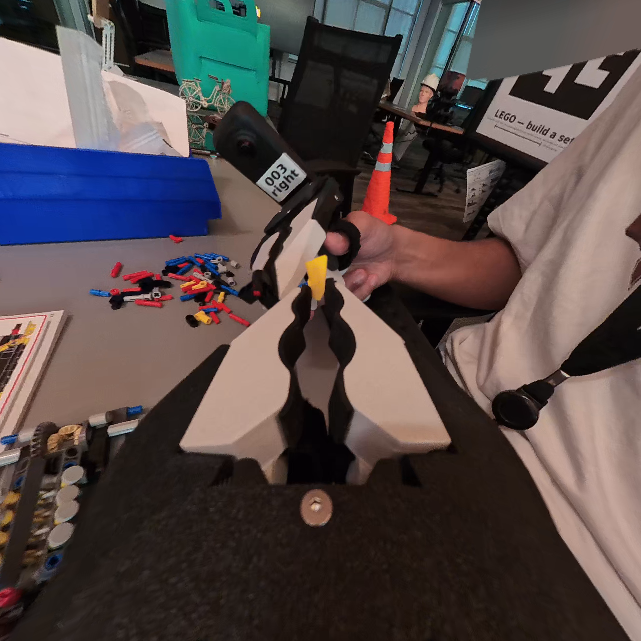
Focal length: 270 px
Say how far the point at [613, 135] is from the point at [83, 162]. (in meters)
About 0.490 meters.

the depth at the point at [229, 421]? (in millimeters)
That's 69 millimeters.

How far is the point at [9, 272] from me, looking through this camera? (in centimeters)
26.4 centimeters, roughly.

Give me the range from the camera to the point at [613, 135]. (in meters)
It's about 0.238 meters away.

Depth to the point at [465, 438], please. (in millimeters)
Maybe 66 millimeters.

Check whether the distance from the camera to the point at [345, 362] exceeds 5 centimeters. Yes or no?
yes

